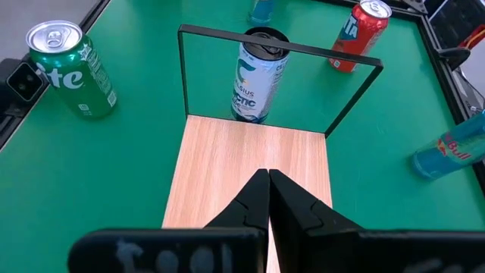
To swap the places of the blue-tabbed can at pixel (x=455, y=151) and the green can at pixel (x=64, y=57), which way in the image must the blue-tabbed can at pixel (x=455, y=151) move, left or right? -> Left
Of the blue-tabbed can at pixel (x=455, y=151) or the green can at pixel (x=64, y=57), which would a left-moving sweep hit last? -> The green can
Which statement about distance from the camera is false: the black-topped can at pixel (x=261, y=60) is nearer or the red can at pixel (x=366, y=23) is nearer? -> The red can is nearer
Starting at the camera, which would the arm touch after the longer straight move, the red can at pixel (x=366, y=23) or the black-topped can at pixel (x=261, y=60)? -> The red can
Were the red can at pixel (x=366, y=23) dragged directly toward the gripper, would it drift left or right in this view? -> Left
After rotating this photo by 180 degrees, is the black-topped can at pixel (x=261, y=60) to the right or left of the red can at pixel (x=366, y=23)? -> Right
